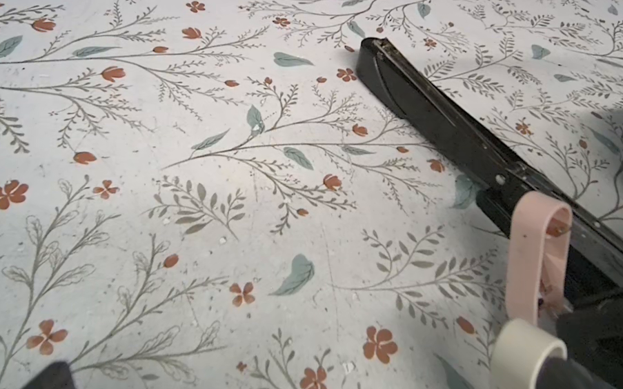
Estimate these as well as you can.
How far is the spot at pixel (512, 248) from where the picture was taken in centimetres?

21.7cm.

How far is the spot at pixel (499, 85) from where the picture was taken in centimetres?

39.4cm.

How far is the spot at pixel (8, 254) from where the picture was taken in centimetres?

22.1cm.

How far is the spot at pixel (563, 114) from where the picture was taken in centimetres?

38.4cm.

